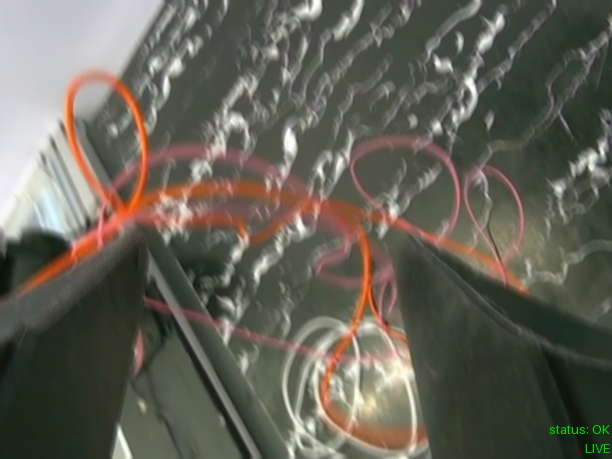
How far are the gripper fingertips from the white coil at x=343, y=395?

29.9 cm.

